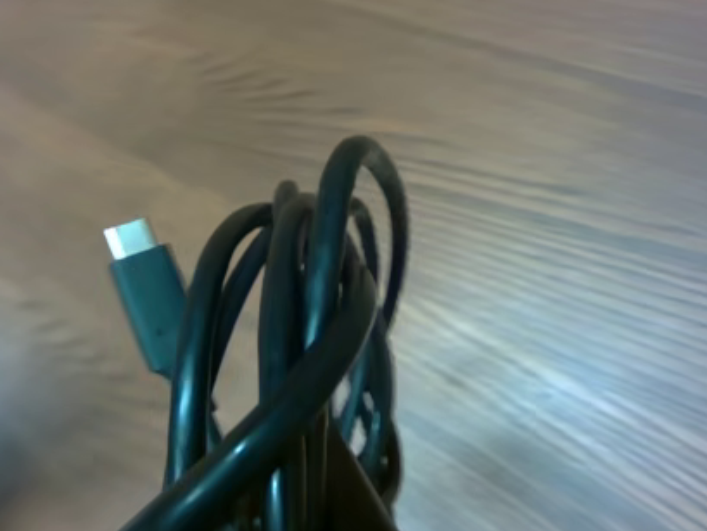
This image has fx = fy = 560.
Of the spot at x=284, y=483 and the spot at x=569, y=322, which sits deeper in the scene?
the spot at x=569, y=322
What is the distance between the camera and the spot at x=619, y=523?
34.6 cm
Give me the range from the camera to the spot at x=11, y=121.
57.0 cm
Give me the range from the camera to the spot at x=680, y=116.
40.5 cm
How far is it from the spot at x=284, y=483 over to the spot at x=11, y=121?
64.1 cm
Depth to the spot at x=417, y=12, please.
48.3 cm
